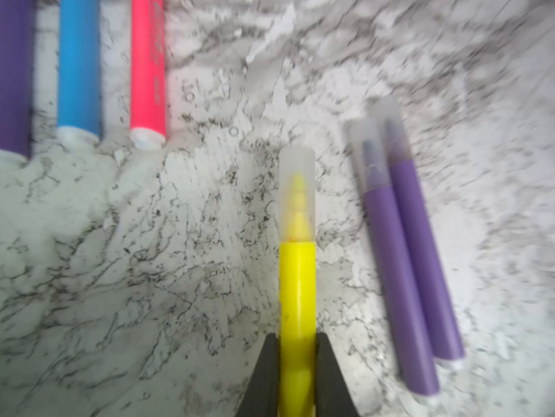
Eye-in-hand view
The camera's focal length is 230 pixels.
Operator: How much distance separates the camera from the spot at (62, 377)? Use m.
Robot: Looks like 0.110 m.
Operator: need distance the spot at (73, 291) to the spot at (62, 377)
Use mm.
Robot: About 35 mm.
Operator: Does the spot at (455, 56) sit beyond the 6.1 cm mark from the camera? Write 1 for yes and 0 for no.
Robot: 1
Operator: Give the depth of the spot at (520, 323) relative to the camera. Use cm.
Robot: 11.9 cm or so.
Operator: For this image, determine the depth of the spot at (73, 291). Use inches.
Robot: I'd say 4.6 in.
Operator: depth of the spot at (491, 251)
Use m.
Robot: Its depth is about 0.126 m.
